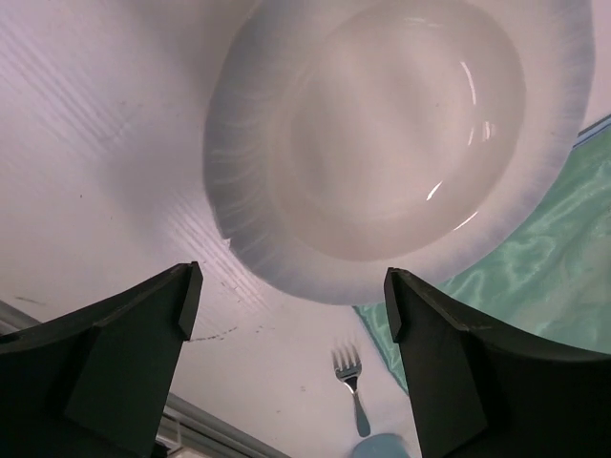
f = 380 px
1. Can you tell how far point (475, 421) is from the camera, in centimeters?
Approximately 7.5 centimeters.
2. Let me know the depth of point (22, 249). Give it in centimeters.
It's 21.4 centimeters away.
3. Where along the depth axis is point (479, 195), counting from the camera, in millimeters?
Depth: 240 millimeters.
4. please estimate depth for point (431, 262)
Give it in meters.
Somewhere near 0.252 meters.
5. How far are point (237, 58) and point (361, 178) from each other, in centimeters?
Roughly 10.2 centimeters.
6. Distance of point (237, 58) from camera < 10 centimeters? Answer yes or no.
No.
